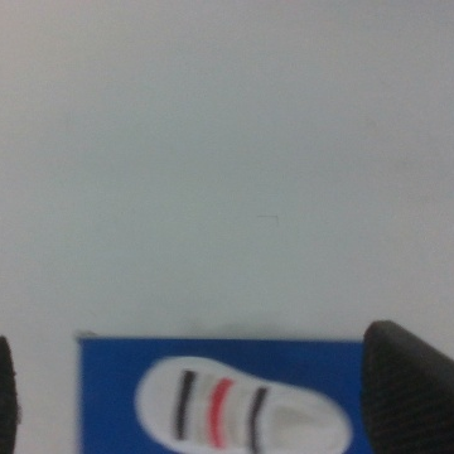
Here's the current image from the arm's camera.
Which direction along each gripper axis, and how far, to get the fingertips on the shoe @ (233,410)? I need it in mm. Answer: right: 32 mm; down: 158 mm; forward: 187 mm
